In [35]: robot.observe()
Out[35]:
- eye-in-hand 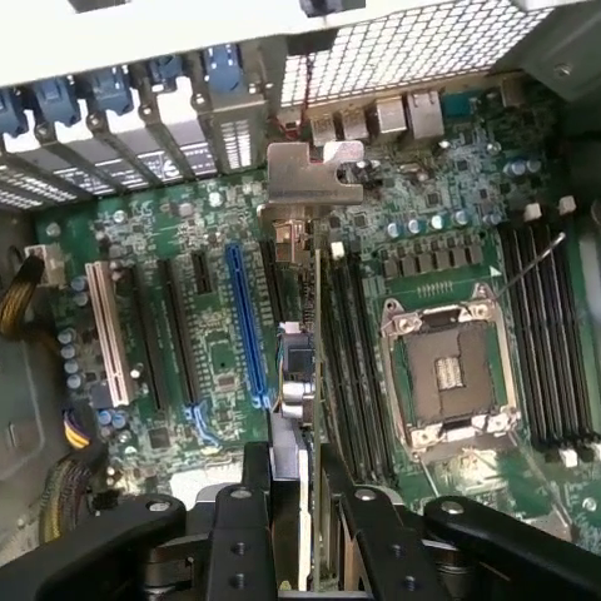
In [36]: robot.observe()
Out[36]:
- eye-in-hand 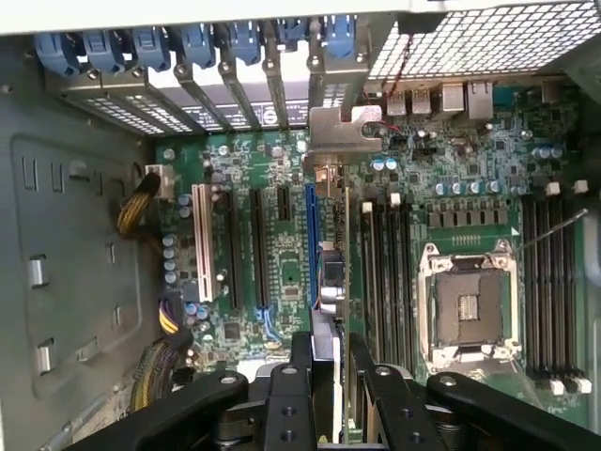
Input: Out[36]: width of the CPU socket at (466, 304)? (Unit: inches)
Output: 3 inches
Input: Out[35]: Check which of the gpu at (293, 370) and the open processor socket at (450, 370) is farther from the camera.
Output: the open processor socket
